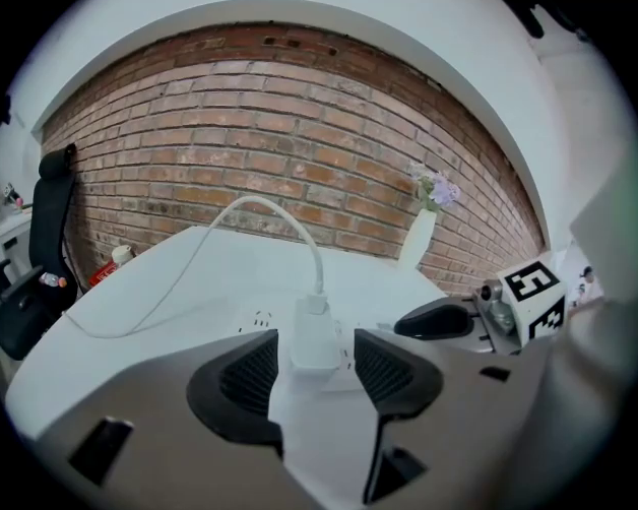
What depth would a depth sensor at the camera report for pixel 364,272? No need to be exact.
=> ~0.41 m.
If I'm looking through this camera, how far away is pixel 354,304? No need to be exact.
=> ~0.28 m.
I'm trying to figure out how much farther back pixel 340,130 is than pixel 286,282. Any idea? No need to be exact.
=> ~0.08 m.
